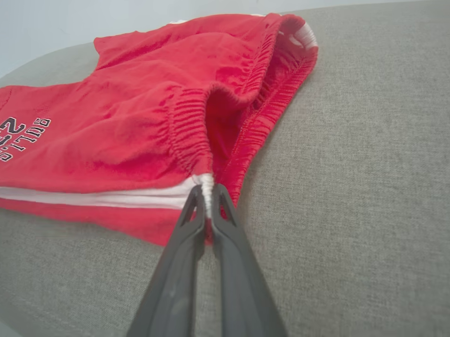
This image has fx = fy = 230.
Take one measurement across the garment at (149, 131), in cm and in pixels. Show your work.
Real size: about 29.2 cm
Edges: (3, 208), (317, 44)
Apparent size = sqrt((317 - 3)^2 + (208 - 44)^2) = 354 px
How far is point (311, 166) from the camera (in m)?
0.14
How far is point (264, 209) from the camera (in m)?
0.13
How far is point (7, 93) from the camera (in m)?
0.28
